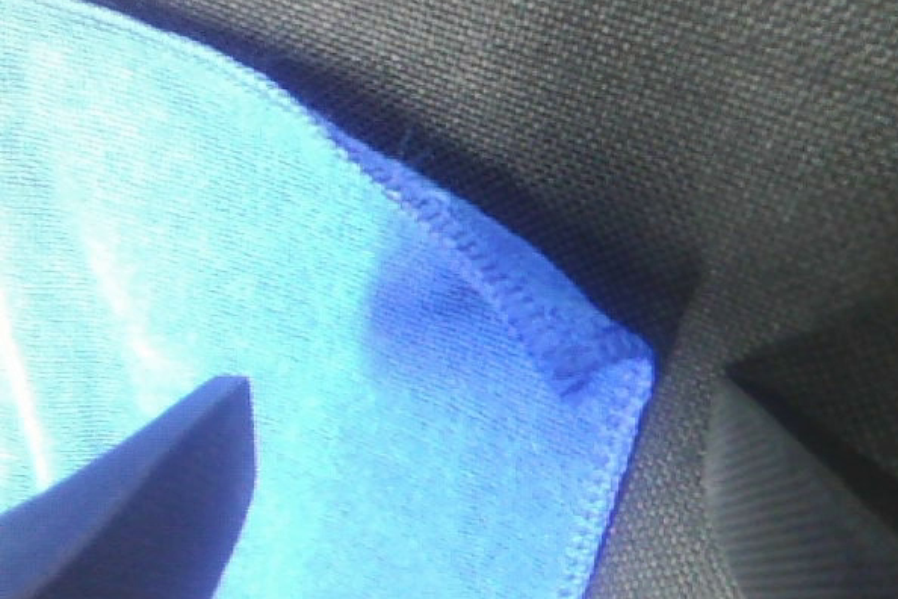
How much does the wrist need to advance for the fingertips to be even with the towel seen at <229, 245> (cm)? around 2.9 cm
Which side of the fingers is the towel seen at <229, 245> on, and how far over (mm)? 46 mm left
